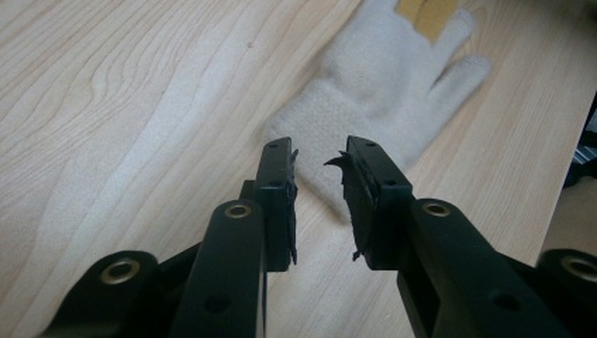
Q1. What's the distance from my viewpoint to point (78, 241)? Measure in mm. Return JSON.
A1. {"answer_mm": 145}

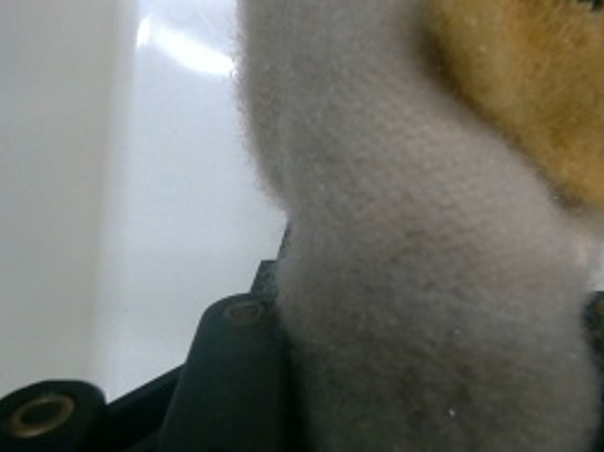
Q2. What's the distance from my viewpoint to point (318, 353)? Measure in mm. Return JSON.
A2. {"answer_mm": 71}

